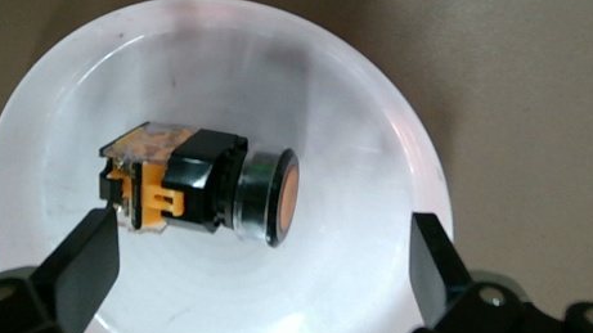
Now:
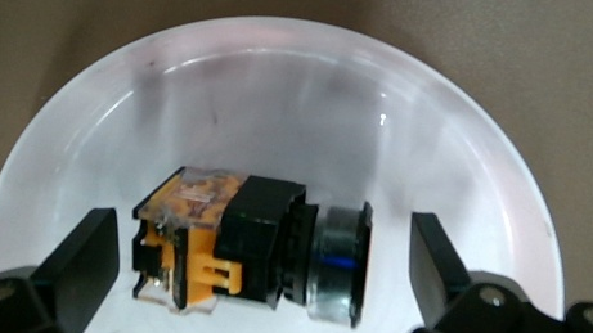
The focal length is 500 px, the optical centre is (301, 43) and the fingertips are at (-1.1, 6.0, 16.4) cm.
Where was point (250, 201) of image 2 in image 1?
[195, 146]
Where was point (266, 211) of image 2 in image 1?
[206, 153]
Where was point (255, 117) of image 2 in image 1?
[206, 81]
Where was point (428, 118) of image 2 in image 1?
[348, 86]
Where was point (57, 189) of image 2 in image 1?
[45, 139]
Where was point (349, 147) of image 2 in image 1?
[283, 107]
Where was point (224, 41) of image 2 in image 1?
[180, 17]
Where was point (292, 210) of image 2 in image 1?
[230, 154]
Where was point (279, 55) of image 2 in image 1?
[226, 30]
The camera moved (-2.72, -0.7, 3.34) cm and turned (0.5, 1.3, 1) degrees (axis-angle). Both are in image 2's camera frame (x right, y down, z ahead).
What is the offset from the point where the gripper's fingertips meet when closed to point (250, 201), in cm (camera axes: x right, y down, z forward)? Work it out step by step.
In image 1: (195, 146)
Lens distortion: small
Corrected for the turn = (195, 146) rotated by (-0.5, -1.3, -1) degrees = (185, 153)
Parallax in x = 185 - 250 = -65 px
Pixels from centre = 185 - 301 = -116 px
Depth = (focal length * move right - pixels from centre * move ahead) / parallax = (500 * (-2.72) - (-116) * 3.34) / (-65) = (-1360 - (-387.44)) / (-65) = -972.56 / (-65) = 15.0 cm
Right of the camera = (x - centre x) * depth / focal length = (250 - 301) * 15.0 / 500 = -1.5 cm
Down from the camera = (y - centre y) * depth / focal length = (201 - 43) * 15.0 / 500 = 4.7 cm
From the fingertips = (right, down, depth) - fingertips = (-1.5, 4.7, 15.0) - (-1.1, 6.0, 16.4) = (-0.4, -1.3, -1.4) cm
Between the fingers? maybe
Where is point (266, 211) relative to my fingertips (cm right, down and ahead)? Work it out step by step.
In image 1: (206, 153)
Lens distortion: small
Corrected for the turn = (206, 153) rotated by (-0.5, -1.3, -1) degrees = (196, 160)
Parallax in x = 196 - 266 = -70 px
Pixels from centre = 196 - 301 = -105 px
Depth = (focal length * move right - pixels from centre * move ahead) / parallax = (500 * (-2.72) - (-105) * 3.34) / (-70) = (-1360 - (-350.7)) / (-70) = -1009.3 / (-70) = 14.4 cm
Right of the camera = (x - centre x) * depth / focal length = (266 - 301) * 14.4 / 500 = -1.0 cm
Down from the camera = (y - centre y) * depth / focal length = (211 - 43) * 14.4 / 500 = 4.8 cm
From the fingertips = (right, down, depth) - fingertips = (-1.0, 4.8, 14.4) - (-1.1, 6.0, 16.4) = (0.1, -1.2, -2.0) cm
Between the fingers? maybe
